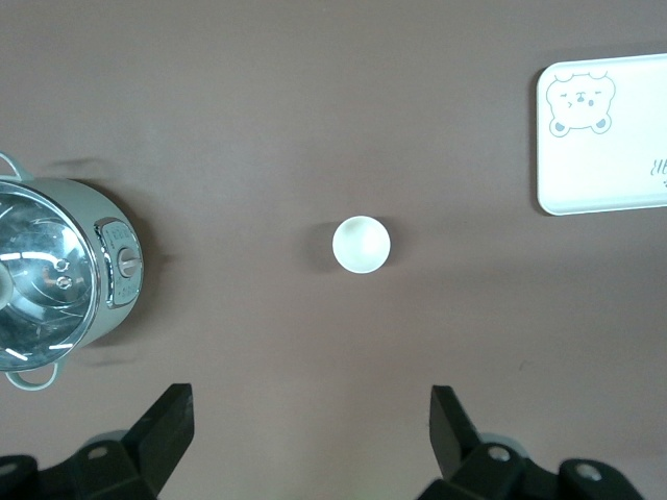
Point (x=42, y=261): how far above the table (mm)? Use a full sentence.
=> Measured up from the table, point (x=42, y=261) is at 72 mm.
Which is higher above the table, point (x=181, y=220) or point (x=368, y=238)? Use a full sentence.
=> The one that's higher is point (x=368, y=238).
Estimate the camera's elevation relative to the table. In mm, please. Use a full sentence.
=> The camera is 621 mm above the table.
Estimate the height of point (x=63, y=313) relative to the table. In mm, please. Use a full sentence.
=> Point (x=63, y=313) is 71 mm above the table.
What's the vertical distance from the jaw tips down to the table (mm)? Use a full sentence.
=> To bring its tips level with the table, the hand must descend 468 mm.
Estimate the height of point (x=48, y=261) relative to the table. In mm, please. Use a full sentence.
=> Point (x=48, y=261) is 71 mm above the table.
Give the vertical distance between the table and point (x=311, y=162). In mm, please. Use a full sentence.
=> Measured up from the table, point (x=311, y=162) is at 0 mm.
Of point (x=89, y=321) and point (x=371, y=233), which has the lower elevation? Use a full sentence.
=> Of point (x=89, y=321) and point (x=371, y=233), point (x=371, y=233) is lower.
